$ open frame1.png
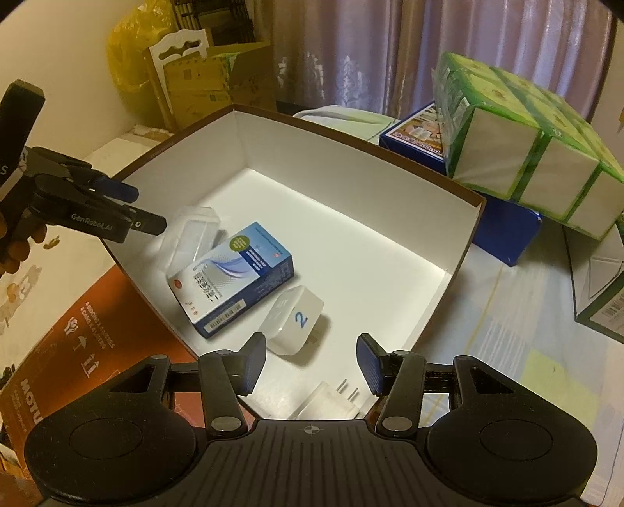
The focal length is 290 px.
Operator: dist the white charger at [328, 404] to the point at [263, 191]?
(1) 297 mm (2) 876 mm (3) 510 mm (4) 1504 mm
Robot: (1) 297 mm
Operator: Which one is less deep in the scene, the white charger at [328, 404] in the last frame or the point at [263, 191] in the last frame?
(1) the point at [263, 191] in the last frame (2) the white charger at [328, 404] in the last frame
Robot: (2) the white charger at [328, 404] in the last frame
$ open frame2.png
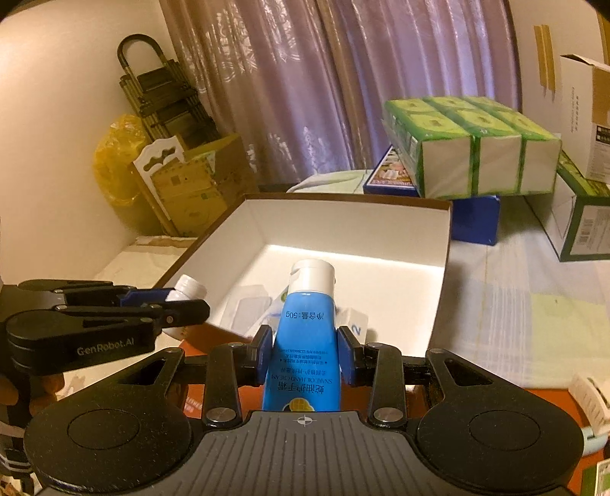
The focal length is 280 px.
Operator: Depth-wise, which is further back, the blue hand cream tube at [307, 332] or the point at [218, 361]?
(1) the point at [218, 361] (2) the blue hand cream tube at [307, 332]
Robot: (2) the blue hand cream tube at [307, 332]
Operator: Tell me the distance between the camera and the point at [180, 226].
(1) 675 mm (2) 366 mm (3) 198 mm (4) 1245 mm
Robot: (4) 1245 mm
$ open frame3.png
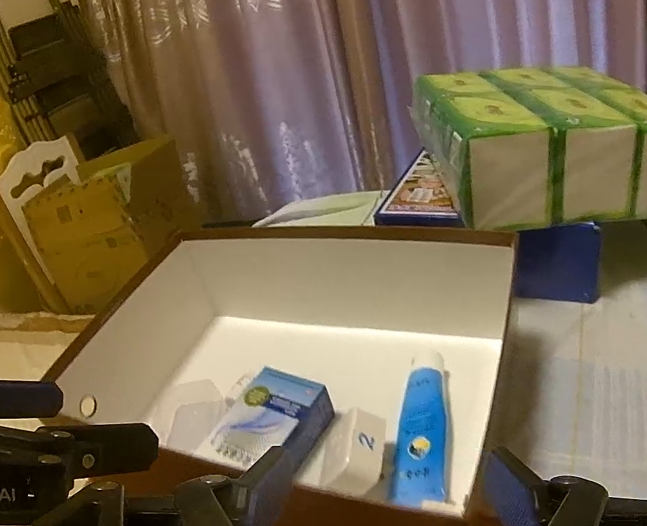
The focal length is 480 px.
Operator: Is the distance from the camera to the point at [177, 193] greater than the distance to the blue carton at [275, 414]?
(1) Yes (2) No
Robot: (1) Yes
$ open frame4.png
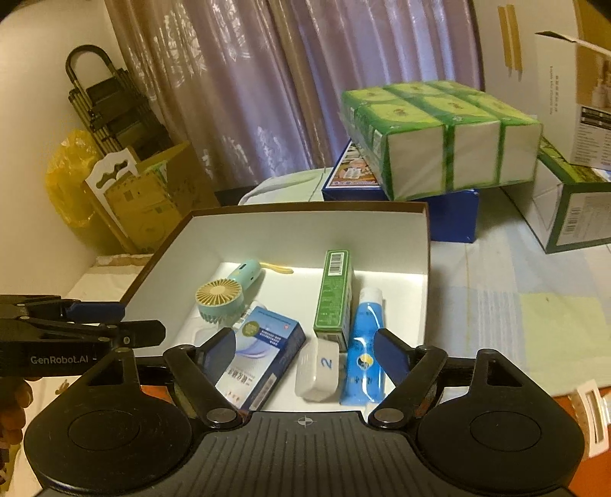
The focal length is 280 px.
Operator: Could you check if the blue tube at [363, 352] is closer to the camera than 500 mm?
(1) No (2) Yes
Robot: (2) Yes
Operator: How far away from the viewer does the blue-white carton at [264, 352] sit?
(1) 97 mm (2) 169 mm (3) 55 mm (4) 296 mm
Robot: (4) 296 mm
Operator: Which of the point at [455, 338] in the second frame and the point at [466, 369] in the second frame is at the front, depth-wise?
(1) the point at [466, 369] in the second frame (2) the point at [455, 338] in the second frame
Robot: (1) the point at [466, 369] in the second frame
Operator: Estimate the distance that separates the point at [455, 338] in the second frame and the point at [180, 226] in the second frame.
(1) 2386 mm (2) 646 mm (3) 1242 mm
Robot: (3) 1242 mm
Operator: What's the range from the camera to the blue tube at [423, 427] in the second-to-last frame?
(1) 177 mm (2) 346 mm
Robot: (2) 346 mm
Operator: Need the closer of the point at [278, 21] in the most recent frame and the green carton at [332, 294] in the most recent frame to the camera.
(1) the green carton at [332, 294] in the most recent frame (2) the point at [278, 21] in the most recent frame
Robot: (1) the green carton at [332, 294] in the most recent frame
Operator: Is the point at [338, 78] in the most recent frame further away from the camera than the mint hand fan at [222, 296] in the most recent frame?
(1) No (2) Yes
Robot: (2) Yes
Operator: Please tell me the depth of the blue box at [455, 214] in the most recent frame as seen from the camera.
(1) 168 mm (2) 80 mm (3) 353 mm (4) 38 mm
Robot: (3) 353 mm
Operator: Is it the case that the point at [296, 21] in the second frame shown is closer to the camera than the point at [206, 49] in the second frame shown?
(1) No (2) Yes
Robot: (2) Yes
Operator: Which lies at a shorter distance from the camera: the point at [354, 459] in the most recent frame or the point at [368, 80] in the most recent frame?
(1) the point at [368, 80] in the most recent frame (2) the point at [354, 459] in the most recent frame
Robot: (2) the point at [354, 459] in the most recent frame
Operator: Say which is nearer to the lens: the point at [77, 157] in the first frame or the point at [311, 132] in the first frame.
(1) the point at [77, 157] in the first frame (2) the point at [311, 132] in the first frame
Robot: (2) the point at [311, 132] in the first frame
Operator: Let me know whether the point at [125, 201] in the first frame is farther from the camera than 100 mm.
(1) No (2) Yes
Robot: (2) Yes
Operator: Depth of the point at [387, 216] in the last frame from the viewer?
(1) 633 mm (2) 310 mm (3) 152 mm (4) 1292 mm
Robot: (2) 310 mm
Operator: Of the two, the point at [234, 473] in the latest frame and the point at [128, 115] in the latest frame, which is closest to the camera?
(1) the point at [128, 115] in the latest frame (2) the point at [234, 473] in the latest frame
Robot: (2) the point at [234, 473] in the latest frame
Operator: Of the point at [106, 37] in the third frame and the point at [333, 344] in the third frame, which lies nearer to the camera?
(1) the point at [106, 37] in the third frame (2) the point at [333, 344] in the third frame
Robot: (2) the point at [333, 344] in the third frame
